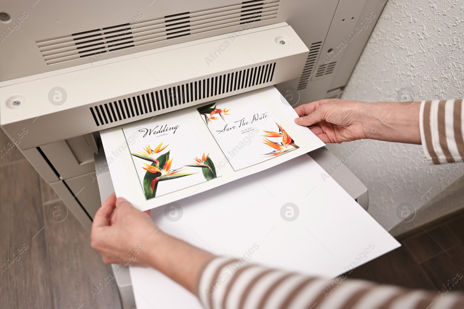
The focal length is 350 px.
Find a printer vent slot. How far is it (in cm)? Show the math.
Pixel: (181, 94)
Edges: (92, 116), (275, 69)
Span in the image = √((275 - 92)² + (116 - 69)²) = 189 px
Real span ≈ 30.0 cm
Depth = focal length × real span / span in the image = 350 × 30.0 / 189 = 55.6 cm
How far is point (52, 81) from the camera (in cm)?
51.8
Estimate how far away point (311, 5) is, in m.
0.64
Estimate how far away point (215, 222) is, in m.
0.51
